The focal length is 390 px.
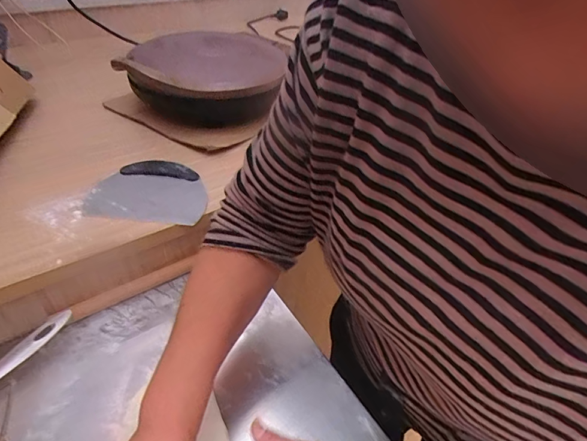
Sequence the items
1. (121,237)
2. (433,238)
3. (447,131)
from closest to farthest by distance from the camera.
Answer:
1. (447,131)
2. (433,238)
3. (121,237)

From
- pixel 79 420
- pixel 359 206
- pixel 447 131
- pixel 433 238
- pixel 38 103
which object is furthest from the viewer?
pixel 38 103

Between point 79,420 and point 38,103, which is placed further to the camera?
point 38,103

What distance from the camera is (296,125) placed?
12.14 inches

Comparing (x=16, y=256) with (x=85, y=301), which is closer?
(x=16, y=256)

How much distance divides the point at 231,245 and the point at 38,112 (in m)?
0.528

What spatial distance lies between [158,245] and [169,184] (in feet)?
0.326

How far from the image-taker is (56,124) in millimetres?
643

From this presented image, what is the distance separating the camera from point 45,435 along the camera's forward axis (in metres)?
0.393

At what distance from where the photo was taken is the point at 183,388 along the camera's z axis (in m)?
0.329

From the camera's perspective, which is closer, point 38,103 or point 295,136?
point 295,136

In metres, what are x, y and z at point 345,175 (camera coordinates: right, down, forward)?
(0.039, -0.034, 0.288)

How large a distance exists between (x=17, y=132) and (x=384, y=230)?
0.601m

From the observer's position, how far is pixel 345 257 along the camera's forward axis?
309mm

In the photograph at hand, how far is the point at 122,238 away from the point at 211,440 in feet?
0.833

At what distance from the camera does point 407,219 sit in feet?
0.885

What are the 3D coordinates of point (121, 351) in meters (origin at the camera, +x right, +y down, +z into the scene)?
(-0.208, 0.158, 0.468)

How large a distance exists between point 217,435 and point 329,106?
32.7 centimetres

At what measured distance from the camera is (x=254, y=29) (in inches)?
43.39

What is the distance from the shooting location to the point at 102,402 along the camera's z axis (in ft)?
1.384

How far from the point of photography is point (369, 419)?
1.400 ft

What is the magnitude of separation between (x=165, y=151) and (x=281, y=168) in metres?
0.349

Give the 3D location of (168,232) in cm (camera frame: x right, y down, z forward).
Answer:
(-16.4, 1.5, 50.4)
